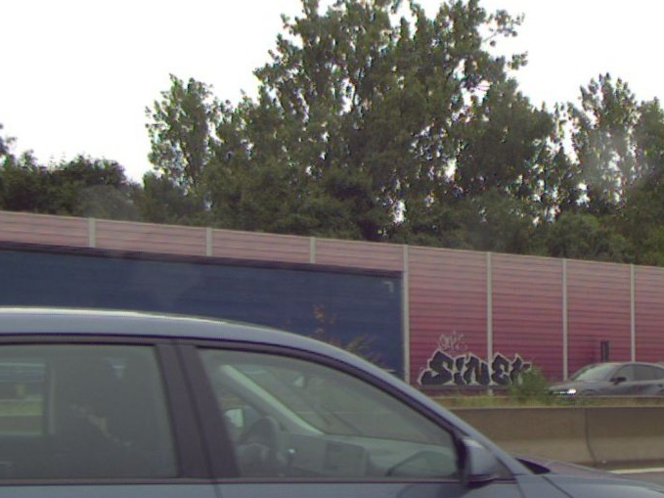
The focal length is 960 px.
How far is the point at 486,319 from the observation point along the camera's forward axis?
38.6 m

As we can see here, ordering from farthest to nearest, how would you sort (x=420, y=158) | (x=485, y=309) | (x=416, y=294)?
(x=420, y=158)
(x=485, y=309)
(x=416, y=294)

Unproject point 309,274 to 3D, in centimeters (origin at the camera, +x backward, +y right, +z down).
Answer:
(-2456, -57, 65)

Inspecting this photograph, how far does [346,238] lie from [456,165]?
143 feet

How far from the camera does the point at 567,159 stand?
7361cm

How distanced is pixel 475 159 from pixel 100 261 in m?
59.9

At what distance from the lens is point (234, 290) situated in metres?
23.5

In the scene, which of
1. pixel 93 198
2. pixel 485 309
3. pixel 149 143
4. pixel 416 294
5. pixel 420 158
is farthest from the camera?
pixel 149 143

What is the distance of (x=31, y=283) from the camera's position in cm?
2115

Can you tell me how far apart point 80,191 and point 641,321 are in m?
24.7

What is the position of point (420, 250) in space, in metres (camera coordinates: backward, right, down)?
(-37.26, 3.40, 0.10)

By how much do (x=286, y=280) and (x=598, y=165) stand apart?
174 ft

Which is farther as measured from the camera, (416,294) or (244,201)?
(244,201)

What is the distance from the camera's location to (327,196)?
4284 centimetres

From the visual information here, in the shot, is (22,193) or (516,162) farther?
(516,162)

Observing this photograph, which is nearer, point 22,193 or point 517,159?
point 22,193

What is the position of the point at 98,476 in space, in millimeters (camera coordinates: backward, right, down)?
(-3032, -747, 699)

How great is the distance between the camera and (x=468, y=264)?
126ft

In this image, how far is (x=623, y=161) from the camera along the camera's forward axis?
69.7 metres

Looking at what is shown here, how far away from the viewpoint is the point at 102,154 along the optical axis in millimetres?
38497

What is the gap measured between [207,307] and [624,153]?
53042 mm

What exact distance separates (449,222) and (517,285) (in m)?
9.83

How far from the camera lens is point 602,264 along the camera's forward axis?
42.0 m
